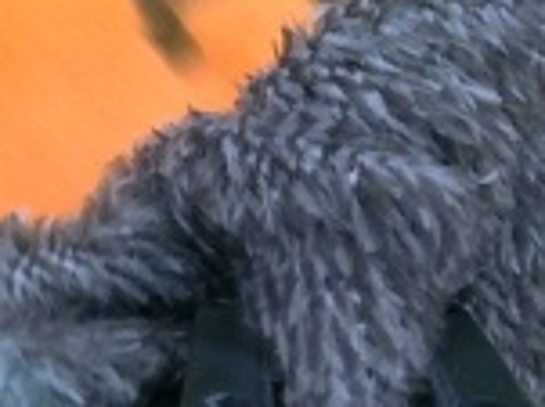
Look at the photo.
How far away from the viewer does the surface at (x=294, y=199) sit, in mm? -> ~82 mm.
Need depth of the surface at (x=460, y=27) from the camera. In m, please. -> ~0.090 m.
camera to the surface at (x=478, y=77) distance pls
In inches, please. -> ~3.6 in.
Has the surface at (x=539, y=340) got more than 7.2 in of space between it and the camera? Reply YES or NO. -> NO.
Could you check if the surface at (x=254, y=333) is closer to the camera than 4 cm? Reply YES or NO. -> NO.
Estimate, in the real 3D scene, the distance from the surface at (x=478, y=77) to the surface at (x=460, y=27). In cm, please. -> ~0.6 cm.
